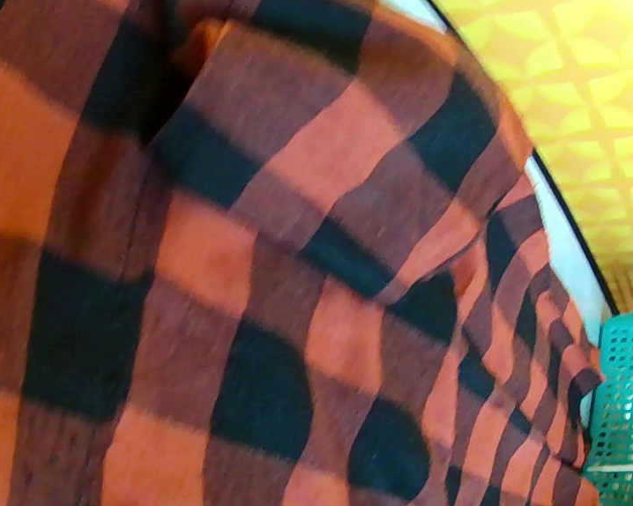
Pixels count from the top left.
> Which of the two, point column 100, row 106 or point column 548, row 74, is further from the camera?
point column 548, row 74
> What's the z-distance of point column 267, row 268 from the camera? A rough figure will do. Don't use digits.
twenty centimetres
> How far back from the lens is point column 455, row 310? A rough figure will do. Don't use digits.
twenty-nine centimetres
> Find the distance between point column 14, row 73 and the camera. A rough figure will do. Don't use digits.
thirteen centimetres
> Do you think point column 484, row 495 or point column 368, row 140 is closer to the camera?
point column 368, row 140
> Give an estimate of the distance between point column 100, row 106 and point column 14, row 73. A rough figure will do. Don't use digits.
three centimetres
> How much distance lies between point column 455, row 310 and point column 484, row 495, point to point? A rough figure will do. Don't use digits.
thirteen centimetres
